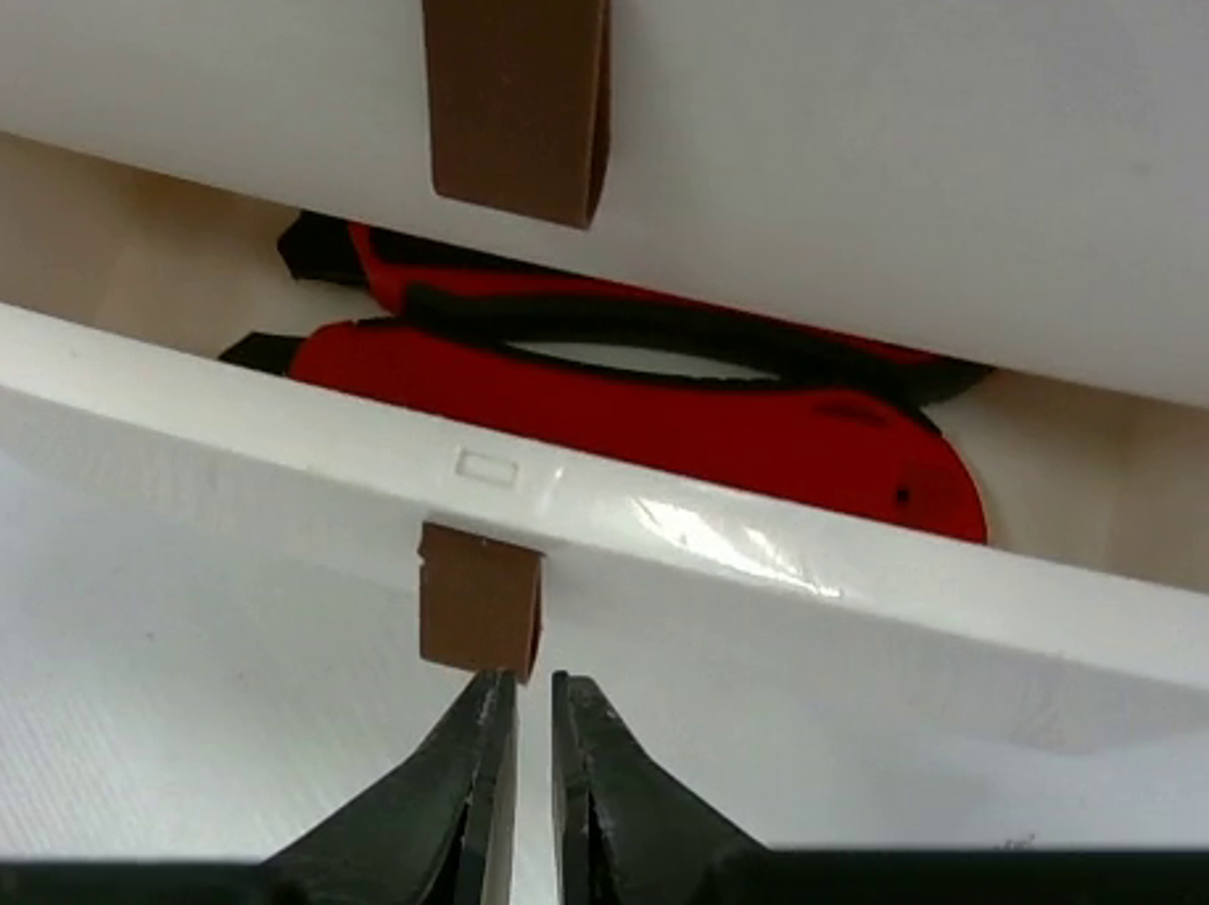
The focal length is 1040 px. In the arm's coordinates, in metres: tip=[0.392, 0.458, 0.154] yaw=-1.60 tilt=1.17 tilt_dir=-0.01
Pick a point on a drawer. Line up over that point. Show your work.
Drawer: pixel (54, 291)
Where the gripper would land: (556, 776)
Error right in the picture ≈ -0.102 m
Error up in the picture ≈ 0.093 m
Picture right, in the arm's axes = (cos(yaw), sin(yaw)) = (cos(-1.60), sin(-1.60)) = (-0.029, -1.000)
Picture up, in the arm's axes = (-sin(yaw), cos(yaw)) = (1.000, -0.029)
Move = error right × picture right + error up × picture up = -0.102 × (-0.029, -1.000) + 0.093 × (1.000, -0.029) = (0.096, 0.099) m
Goal = tip + move = (0.392, 0.458) + (0.096, 0.099) = (0.488, 0.557) m
Distance to move = √(0.096² + 0.099²) = 0.138 m
Lined up already (within 0.02 m)? 0.138 ≥ 0.02, so no
